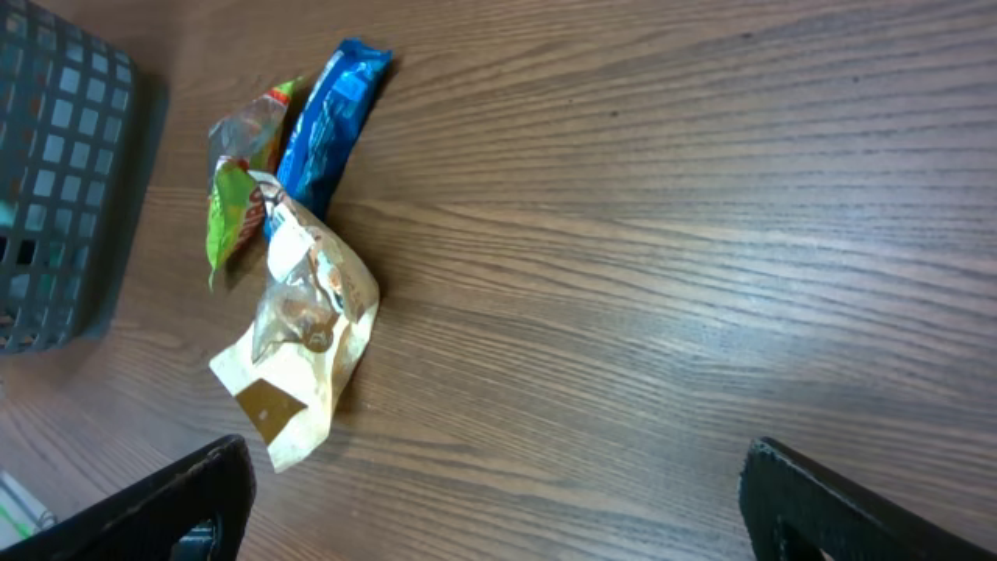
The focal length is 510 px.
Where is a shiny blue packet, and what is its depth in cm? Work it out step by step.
Location: (334, 116)
Edge pixels: (303, 114), (357, 136)
Size in the image = √((357 - 303)² + (136 - 114)²) = 58 px
Physical size ≈ 4.6 cm
Depth = focal length × physical size / size in the image = 510 × 4.6 / 58 = 40.4 cm
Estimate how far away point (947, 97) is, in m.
0.24
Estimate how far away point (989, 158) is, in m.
0.23
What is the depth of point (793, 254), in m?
0.26
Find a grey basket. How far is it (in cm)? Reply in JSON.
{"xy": [70, 80], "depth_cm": 50.6}
